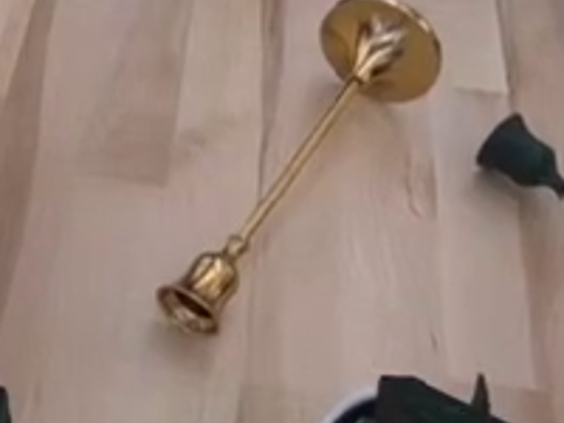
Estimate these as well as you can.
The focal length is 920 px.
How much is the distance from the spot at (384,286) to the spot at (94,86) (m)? approx 0.188 meters
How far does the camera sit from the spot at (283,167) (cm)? Looks like 48.6 centimeters.
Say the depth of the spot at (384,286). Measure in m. 0.452 meters or so.
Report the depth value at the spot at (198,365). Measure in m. Looks like 0.403 meters.
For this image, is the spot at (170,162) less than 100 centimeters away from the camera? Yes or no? Yes.
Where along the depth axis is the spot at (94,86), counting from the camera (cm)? Around 49.4 centimeters.
